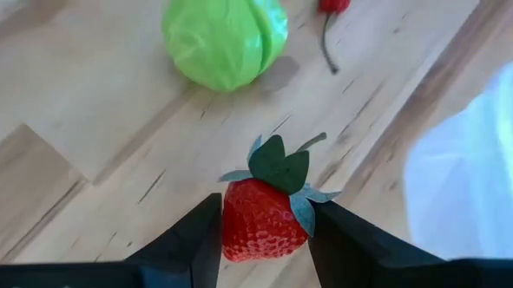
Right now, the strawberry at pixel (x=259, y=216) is 0.6 inches from the gripper tips.
